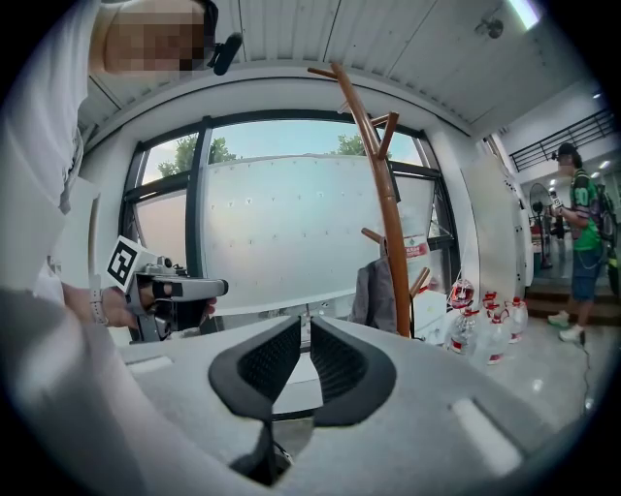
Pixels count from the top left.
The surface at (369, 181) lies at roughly 127 centimeters from the camera.
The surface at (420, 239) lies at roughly 60 centimeters from the camera.
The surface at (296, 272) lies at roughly 111 centimeters from the camera.
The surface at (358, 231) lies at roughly 121 centimeters from the camera.
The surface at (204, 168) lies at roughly 107 centimeters from the camera.
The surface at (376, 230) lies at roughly 124 centimeters from the camera.
